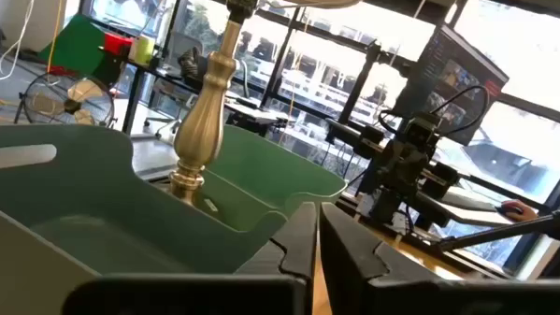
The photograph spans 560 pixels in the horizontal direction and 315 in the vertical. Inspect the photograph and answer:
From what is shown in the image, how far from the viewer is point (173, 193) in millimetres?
419

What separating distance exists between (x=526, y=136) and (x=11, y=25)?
5.653 m

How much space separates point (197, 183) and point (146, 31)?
409.1 centimetres

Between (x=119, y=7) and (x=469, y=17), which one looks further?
(x=119, y=7)

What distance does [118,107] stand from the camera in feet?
10.309

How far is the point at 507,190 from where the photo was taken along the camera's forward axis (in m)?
2.677

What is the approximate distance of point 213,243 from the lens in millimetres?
353

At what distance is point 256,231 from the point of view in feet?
1.101

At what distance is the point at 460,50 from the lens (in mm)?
1181

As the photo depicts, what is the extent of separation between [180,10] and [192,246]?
4.063 m

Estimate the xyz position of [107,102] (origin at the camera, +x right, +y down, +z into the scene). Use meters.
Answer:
(-1.512, -0.481, 2.669)

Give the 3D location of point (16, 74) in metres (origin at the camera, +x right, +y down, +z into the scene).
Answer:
(-2.776, -0.875, 3.234)

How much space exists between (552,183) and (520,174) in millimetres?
246

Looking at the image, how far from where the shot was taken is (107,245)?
1.165 feet

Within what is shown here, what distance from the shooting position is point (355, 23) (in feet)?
10.681

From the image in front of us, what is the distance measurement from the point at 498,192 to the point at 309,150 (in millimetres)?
1837

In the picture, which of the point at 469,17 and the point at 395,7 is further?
the point at 395,7

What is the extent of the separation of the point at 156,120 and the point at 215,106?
11.137 ft

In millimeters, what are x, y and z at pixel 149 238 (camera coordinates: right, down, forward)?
(-163, 102, 378)

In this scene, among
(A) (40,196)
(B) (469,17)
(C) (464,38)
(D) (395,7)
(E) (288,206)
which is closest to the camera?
(A) (40,196)

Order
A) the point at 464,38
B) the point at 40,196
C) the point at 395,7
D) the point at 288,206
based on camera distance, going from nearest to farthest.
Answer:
the point at 40,196 < the point at 288,206 < the point at 464,38 < the point at 395,7

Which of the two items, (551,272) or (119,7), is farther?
(119,7)

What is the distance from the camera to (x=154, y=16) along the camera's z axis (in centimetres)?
380.4
